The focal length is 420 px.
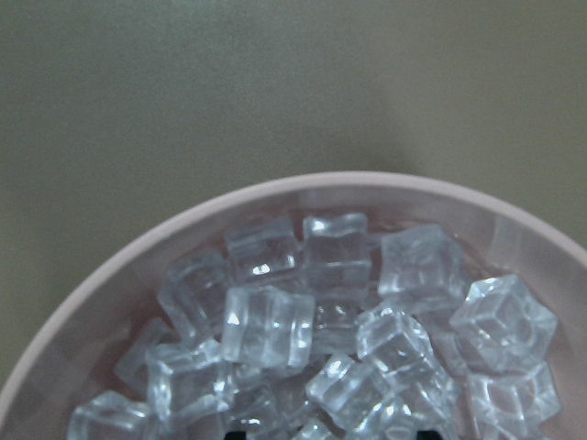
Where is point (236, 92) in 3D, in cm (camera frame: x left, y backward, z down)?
(2.8, -20.4, -6.1)

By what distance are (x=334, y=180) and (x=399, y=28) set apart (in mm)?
138

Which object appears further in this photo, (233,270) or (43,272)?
(43,272)

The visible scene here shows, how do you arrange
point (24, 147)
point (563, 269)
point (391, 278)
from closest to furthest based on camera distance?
point (563, 269) < point (391, 278) < point (24, 147)

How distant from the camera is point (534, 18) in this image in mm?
212

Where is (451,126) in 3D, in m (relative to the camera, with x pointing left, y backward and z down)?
(-0.078, -0.210, -0.046)

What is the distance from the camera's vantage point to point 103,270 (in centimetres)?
10.4

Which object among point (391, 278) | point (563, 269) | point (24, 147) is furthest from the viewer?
point (24, 147)

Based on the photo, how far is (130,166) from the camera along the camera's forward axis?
20.2cm

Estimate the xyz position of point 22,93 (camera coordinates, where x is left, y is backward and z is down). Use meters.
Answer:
(0.128, -0.199, -0.059)

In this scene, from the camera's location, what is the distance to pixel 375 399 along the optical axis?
0.503 ft

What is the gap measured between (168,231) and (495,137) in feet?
0.575

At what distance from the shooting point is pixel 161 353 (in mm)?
142

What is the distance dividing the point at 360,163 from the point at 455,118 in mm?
52

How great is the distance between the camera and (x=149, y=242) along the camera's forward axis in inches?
4.12

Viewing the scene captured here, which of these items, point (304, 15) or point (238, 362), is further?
point (304, 15)

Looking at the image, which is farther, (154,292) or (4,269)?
(4,269)

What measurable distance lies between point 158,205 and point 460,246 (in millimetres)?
138

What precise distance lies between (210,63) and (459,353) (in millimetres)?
166

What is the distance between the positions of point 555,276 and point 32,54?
0.763 feet

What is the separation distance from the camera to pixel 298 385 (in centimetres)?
15.8

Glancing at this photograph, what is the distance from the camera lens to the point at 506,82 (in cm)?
21.1

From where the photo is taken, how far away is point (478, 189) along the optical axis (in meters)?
0.212
